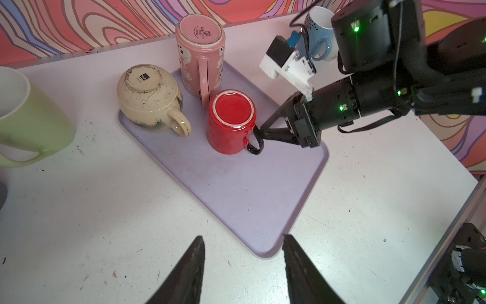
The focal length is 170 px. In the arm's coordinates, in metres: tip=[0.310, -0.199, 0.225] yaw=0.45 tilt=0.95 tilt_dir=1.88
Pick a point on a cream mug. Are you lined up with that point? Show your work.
Cream mug: pixel (147, 97)
Going straight down, the gripper lands at: (217, 243)
Offset right in the picture ≈ -0.126 m
Offset up in the picture ≈ 0.187 m
Picture right, in the arm's axes = (cos(yaw), sin(yaw)) = (cos(0.45), sin(0.45)) = (0.900, 0.435)
Picture up, in the arm's axes = (-sin(yaw), cos(yaw)) = (-0.435, 0.900)
Move = offset right × picture right + offset up × picture up = -0.126 × (0.900, 0.435) + 0.187 × (-0.435, 0.900) = (-0.195, 0.113) m
New position = tip + move = (0.310, -0.199) + (-0.195, 0.113) = (0.115, -0.086) m
Length of the move = √((-0.195)² + 0.113²) = 0.225 m
Lined up (within 0.02 m)? 0.225 ≥ 0.02, so no
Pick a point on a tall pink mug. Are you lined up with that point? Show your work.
Tall pink mug: pixel (200, 52)
Going straight down, the gripper lands at: (217, 243)
Offset right in the picture ≈ -0.055 m
Offset up in the picture ≈ 0.266 m
Picture right, in the arm's axes = (cos(yaw), sin(yaw)) = (cos(0.45), sin(0.45)) = (0.900, 0.435)
Picture up, in the arm's axes = (-sin(yaw), cos(yaw)) = (-0.435, 0.900)
Move = offset right × picture right + offset up × picture up = -0.055 × (0.900, 0.435) + 0.266 × (-0.435, 0.900) = (-0.165, 0.215) m
New position = tip + move = (0.310, -0.199) + (-0.165, 0.215) = (0.145, 0.016) m
Length of the move = √((-0.165)² + 0.215²) = 0.271 m
Lined up (within 0.02 m)? 0.271 ≥ 0.02, so no
